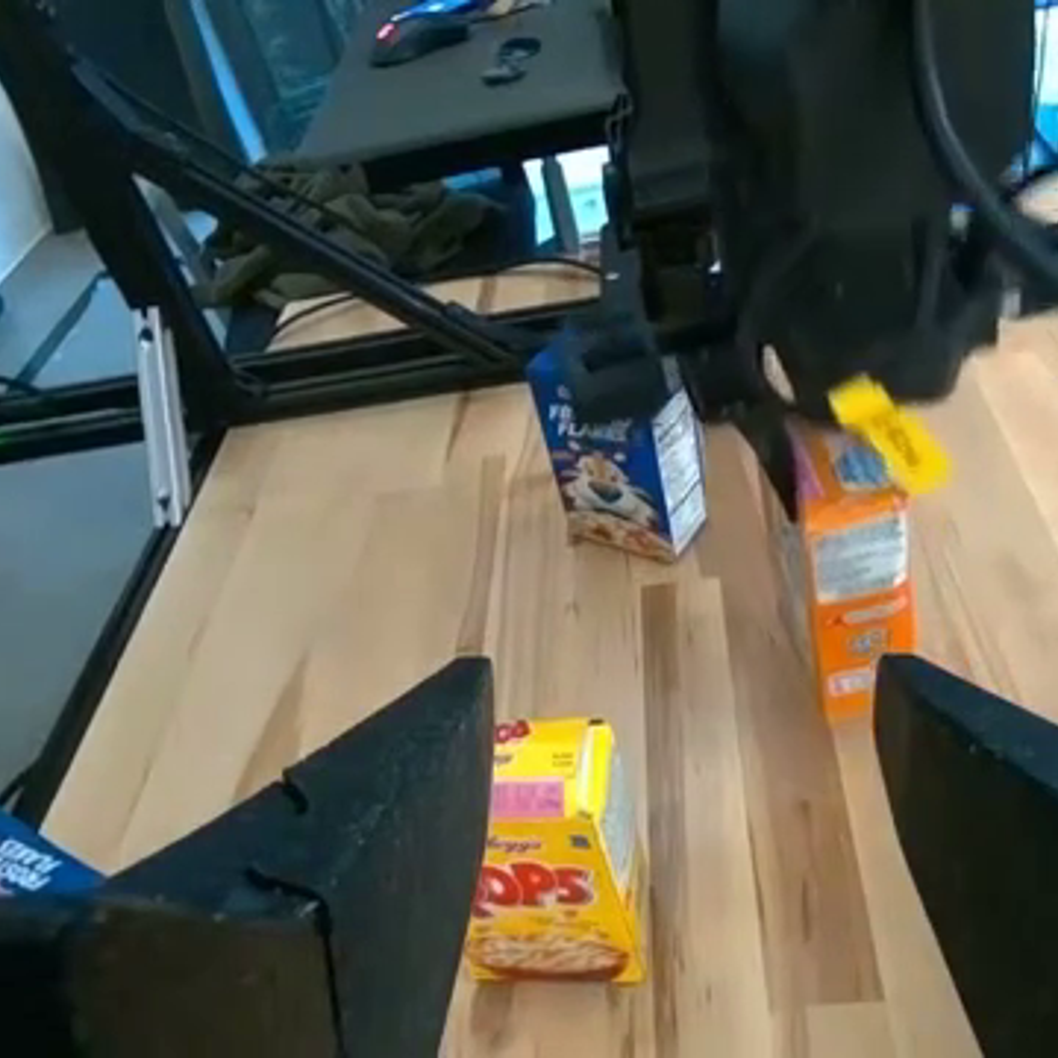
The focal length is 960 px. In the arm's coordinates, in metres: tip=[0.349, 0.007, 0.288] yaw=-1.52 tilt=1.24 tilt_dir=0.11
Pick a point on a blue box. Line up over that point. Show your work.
Blue box: at (630, 459)
Going straight down, the gripper lands: below the picture
Offset right in the picture: about -0.035 m
Offset up in the picture: about 0.338 m
Picture right, in the arm's axes = (cos(yaw), sin(yaw)) = (cos(-1.52), sin(-1.52)) = (0.051, -0.999)
Picture up, in the arm's axes = (-sin(yaw), cos(yaw)) = (0.999, 0.051)
Move = offset right * picture right + offset up * picture up = -0.035 * (0.051, -0.999) + 0.338 * (0.999, 0.051) = (0.336, 0.052) m
Goal = tip + move = (0.349, 0.007) + (0.336, 0.052) = (0.685, 0.059) m
Distance to move = sqrt(0.336^2 + 0.052^2) = 0.340 m
Lined up before the move (within 0.02 m)? 0.340 >= 0.02, so no
